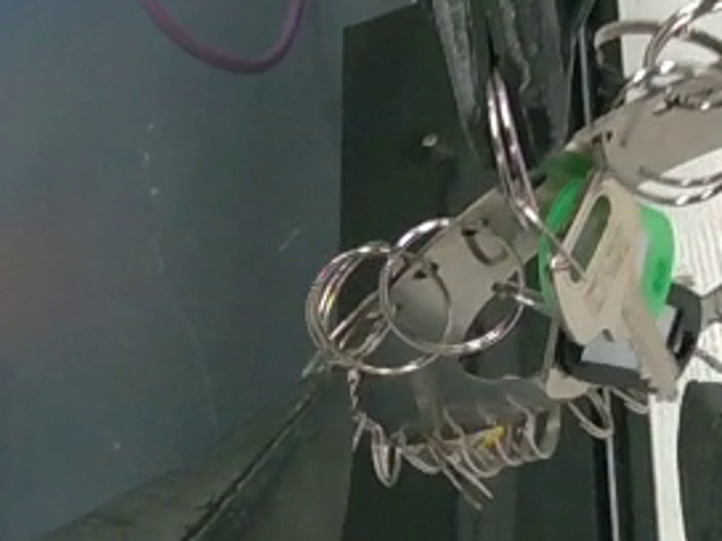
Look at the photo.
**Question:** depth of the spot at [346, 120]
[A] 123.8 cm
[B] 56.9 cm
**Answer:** B

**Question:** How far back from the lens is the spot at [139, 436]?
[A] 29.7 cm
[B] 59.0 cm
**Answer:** B

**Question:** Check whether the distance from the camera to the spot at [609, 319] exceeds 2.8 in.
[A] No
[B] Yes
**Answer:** B

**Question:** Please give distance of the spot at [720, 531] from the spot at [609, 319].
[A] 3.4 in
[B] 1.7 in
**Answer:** B

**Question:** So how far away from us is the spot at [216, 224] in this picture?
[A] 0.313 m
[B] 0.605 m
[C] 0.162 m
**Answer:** B

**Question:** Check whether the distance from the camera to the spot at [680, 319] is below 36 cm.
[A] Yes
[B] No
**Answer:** A

